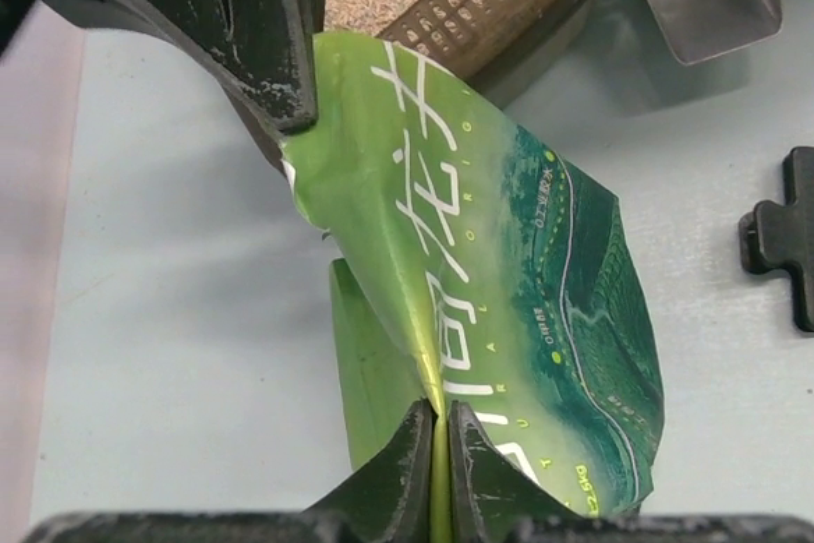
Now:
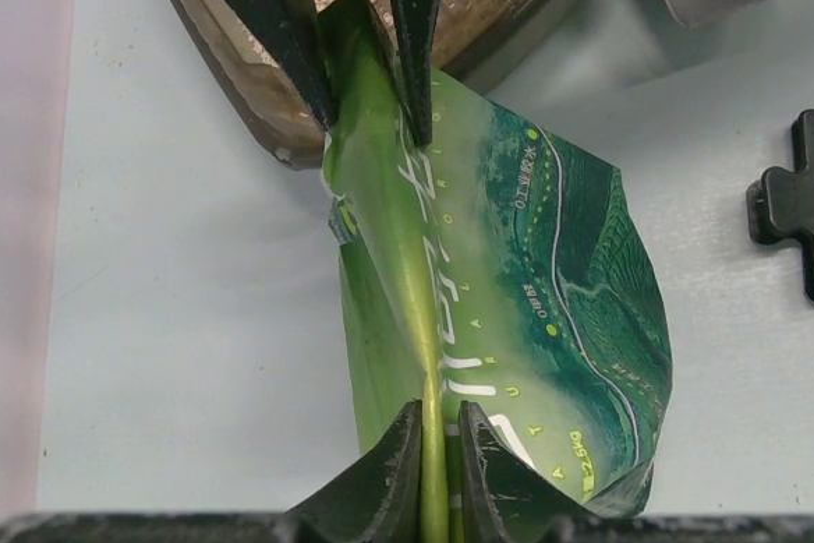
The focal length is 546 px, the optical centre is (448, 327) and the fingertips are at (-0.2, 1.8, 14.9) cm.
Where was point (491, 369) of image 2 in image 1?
[502, 397]
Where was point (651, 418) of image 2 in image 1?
[647, 453]
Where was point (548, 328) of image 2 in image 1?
[553, 355]
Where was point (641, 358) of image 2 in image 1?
[634, 390]
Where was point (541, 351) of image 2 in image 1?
[546, 379]
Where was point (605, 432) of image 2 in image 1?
[607, 466]
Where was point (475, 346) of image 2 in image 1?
[489, 372]
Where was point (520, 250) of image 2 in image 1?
[534, 271]
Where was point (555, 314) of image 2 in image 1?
[560, 341]
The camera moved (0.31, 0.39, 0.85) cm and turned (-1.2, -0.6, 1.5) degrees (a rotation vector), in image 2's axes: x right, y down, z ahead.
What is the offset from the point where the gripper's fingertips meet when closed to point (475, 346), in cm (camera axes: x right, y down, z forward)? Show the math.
In image 1: (489, 372)
Lens distortion: too large to triangulate
Depth by eye ≈ 17.0 cm
Right of the camera = (x - centre x) * depth / focal length = (475 - 448) * 17.0 / 546 = 0.8 cm
Down from the camera = (y - centre y) * depth / focal length = (346 - 327) * 17.0 / 546 = 0.6 cm
From the fingertips = (right, down, depth) - fingertips = (0.8, 0.6, 17.0) - (-0.2, 1.8, 14.9) = (1.0, -1.2, 2.1) cm
Between the fingers? no
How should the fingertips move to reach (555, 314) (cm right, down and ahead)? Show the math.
In image 1: (560, 341)
Lens distortion: small, but there's too little parallax to triangulate reliably
Depth by eye ≈ 19.8 cm
Right of the camera = (x - centre x) * depth / focal length = (555 - 448) * 19.8 / 546 = 3.9 cm
Down from the camera = (y - centre y) * depth / focal length = (314 - 327) * 19.8 / 546 = -0.5 cm
From the fingertips = (right, down, depth) - fingertips = (3.9, -0.5, 19.8) - (-0.2, 1.8, 14.9) = (4.1, -2.3, 4.9) cm
Between the fingers? no
